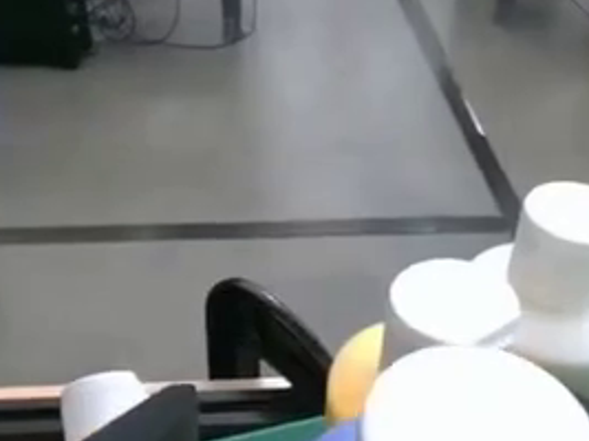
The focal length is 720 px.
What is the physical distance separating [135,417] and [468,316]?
3.18 inches

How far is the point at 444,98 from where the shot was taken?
2541mm

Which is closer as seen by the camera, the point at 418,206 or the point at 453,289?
the point at 453,289

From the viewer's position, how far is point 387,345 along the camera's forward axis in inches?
6.14

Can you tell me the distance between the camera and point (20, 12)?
8.297ft

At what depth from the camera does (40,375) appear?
4.740 ft

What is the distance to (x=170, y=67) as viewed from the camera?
2681 mm

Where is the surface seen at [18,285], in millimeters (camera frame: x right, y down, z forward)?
(-648, 155, 1675)

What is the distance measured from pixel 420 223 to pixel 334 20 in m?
1.461

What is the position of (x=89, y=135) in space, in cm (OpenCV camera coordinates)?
(-63.7, -26.0, 225.7)

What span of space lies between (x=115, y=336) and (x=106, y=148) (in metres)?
0.822

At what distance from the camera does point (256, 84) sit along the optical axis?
258.7 centimetres

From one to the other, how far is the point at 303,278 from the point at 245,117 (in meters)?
0.841

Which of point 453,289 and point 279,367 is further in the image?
point 279,367

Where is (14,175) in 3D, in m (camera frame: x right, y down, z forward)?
(-0.798, -0.126, 2.057)

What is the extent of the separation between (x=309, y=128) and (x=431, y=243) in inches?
26.41

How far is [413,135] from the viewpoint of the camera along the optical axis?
2.323 metres

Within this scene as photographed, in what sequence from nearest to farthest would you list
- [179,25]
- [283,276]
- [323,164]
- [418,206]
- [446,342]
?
[446,342] → [283,276] → [418,206] → [323,164] → [179,25]

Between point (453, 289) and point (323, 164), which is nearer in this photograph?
point (453, 289)

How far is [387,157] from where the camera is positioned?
7.216 ft

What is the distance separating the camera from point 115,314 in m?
1.598

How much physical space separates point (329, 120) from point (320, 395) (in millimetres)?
2130

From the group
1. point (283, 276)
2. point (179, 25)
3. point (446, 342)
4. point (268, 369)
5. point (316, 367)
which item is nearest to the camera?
point (446, 342)
